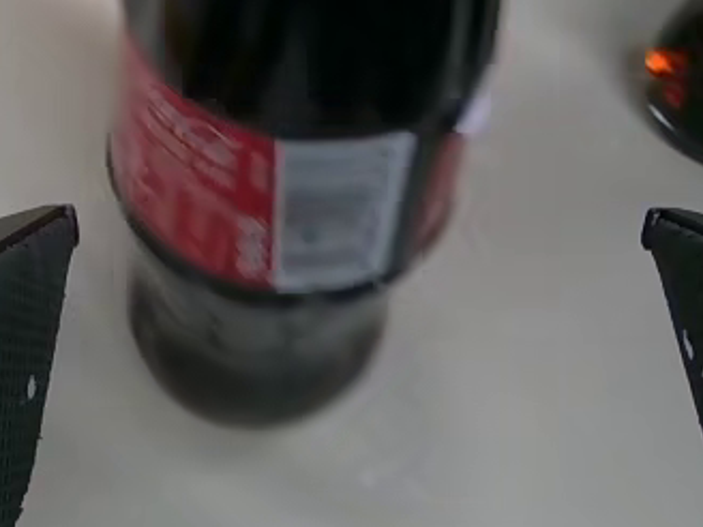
Between pixel column 166, row 202 and pixel column 440, row 13, the greater distance from the camera belongs to pixel column 166, row 202.
Measured point to point, pixel column 155, row 241 and pixel column 283, row 483 are 0.067 m apart.
Between pixel column 238, row 41 and pixel column 283, row 483, the greater distance from the camera belongs to pixel column 283, row 483.
The nearer to the camera, of pixel column 155, row 241 and pixel column 397, row 116, is pixel column 397, row 116.
Pixel column 170, row 116 is at a depth of 0.105 m.
The distance of pixel column 440, row 13 from pixel column 170, row 116 is about 0.037 m.
